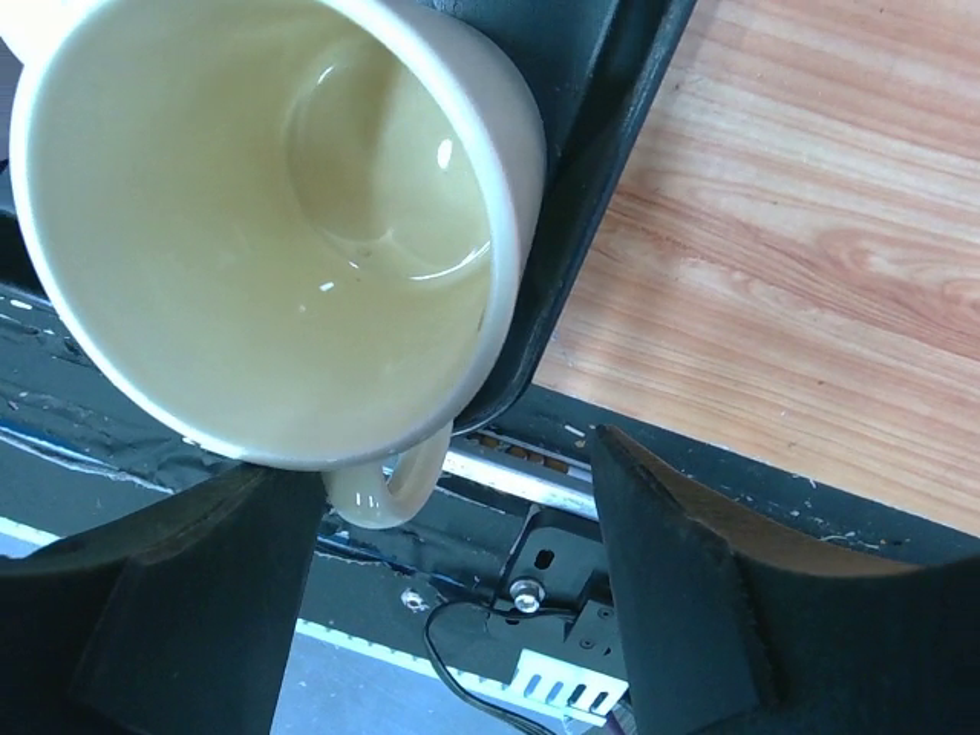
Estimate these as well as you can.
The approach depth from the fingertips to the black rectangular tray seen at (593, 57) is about 0.080 m.
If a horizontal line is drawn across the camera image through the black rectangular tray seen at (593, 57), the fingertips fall below it.
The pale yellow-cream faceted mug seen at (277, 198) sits 0.082 m from the gripper's fingertips.
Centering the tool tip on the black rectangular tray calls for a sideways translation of 0.035 m right.
